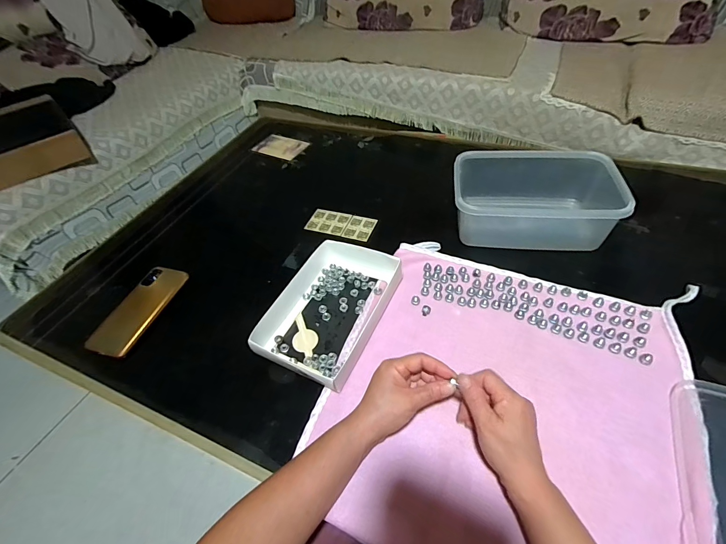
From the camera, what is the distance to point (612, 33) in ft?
4.077

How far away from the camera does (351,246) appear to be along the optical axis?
1.816ft

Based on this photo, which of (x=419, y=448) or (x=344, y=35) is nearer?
(x=419, y=448)

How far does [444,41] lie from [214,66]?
35.19 inches

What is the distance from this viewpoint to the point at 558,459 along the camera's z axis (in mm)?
362

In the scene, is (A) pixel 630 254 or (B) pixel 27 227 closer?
(A) pixel 630 254

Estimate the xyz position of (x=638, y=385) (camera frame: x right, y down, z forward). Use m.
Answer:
(0.314, 0.130, 0.400)

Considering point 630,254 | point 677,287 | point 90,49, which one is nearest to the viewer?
point 677,287

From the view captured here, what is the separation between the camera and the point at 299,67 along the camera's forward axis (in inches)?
51.52

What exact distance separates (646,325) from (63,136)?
123.4 centimetres

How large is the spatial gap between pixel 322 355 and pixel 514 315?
0.267 meters

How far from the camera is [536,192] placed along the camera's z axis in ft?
2.060

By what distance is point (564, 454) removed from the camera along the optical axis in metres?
0.363

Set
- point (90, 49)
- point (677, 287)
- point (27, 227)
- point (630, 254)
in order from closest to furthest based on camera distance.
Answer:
point (677, 287) → point (630, 254) → point (27, 227) → point (90, 49)

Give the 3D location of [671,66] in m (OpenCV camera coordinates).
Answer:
(0.968, -0.647, 1.100)

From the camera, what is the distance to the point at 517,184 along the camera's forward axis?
0.626 metres

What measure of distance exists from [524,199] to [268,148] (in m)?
0.577

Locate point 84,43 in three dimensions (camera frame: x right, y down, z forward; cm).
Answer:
(-85.7, -70.4, 107.9)

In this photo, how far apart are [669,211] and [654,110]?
0.611 m

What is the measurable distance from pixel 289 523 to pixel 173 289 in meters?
0.387

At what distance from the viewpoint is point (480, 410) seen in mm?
342

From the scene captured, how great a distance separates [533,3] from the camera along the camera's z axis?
4.302ft

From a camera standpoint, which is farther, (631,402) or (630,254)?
(630,254)
